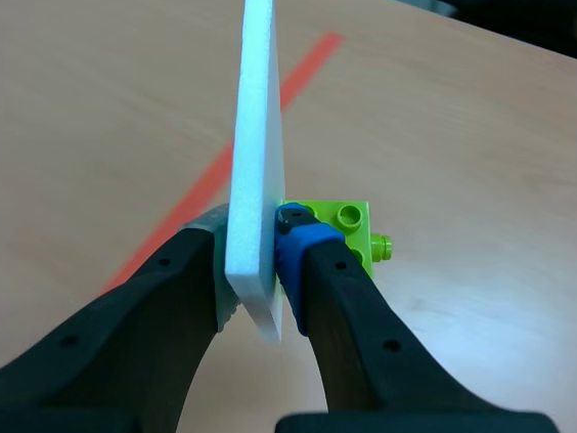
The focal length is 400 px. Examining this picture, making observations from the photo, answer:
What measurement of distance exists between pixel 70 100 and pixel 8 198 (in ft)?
0.354

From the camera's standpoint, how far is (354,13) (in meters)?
0.446

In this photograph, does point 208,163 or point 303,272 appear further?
point 208,163

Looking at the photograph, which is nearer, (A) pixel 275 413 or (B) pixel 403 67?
(A) pixel 275 413

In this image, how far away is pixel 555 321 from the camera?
0.870ft

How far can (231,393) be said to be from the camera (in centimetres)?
24.1

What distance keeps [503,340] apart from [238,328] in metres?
0.175

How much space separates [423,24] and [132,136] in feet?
1.098

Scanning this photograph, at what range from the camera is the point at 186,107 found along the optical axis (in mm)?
363

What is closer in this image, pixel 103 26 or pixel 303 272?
pixel 303 272

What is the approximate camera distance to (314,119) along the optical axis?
35.9 centimetres

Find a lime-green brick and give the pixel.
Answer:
(350,227)

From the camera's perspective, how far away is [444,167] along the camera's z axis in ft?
1.089

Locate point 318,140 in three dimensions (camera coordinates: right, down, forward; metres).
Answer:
(0.026, -0.066, 0.345)

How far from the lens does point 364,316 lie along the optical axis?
0.230 feet

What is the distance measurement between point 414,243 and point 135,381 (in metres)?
0.254

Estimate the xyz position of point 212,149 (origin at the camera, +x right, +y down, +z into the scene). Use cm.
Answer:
(-6.4, -5.6, 33.8)

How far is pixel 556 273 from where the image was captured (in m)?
0.283

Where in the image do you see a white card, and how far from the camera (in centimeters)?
(257,148), 9.1 centimeters
